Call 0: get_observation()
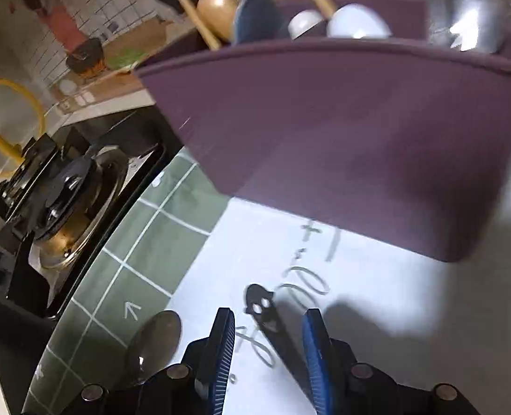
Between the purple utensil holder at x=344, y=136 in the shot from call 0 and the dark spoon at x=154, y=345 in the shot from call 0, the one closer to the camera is the purple utensil holder.
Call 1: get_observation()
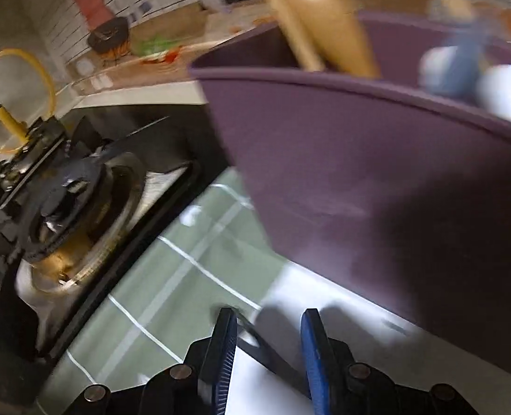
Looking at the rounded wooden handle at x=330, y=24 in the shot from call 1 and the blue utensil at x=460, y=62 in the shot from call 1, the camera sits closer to the blue utensil.
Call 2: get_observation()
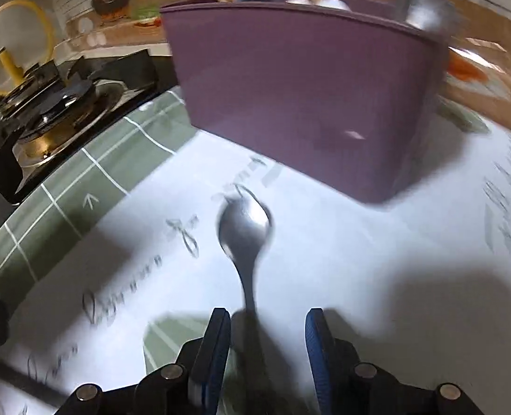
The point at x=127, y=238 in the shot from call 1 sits 18.8 cm from the camera.
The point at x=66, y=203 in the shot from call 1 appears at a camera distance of 21.2 cm.
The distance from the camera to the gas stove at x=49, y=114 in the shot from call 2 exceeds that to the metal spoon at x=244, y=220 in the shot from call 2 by 9.6 cm.
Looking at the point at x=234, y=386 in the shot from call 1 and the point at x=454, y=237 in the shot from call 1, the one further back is the point at x=234, y=386 in the shot from call 1.
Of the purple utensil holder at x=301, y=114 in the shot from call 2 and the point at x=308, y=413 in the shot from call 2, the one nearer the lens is the point at x=308, y=413 in the shot from call 2.
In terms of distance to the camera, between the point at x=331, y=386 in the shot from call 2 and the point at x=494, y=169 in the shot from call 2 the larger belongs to the point at x=494, y=169 in the shot from call 2.
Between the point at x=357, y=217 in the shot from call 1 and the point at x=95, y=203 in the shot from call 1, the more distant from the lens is the point at x=95, y=203 in the shot from call 1.
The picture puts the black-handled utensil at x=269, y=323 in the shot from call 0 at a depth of 13.7 cm.
